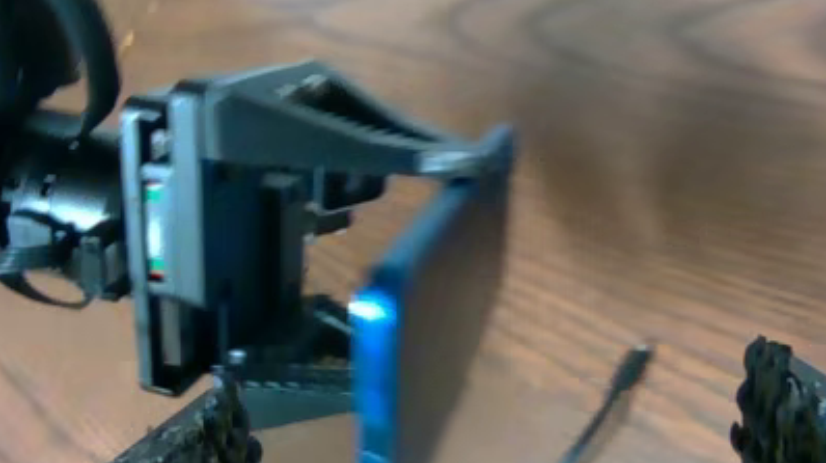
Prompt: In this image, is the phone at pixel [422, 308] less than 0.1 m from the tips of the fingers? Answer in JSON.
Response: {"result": true}

